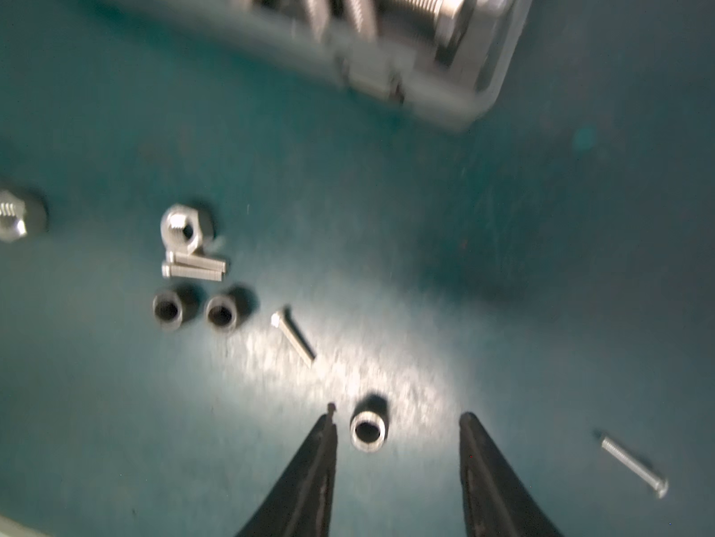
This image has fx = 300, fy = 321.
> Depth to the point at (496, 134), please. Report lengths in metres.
About 0.156 metres.
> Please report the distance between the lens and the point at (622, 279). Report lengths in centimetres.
Somewhere near 14.9 centimetres.
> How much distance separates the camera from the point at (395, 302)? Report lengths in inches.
About 7.0 inches.
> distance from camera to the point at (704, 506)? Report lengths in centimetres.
Somewhere near 15.1 centimetres.
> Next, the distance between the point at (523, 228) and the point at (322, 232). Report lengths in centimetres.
My estimate is 11.6 centimetres.
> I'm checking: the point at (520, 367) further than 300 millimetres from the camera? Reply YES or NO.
NO
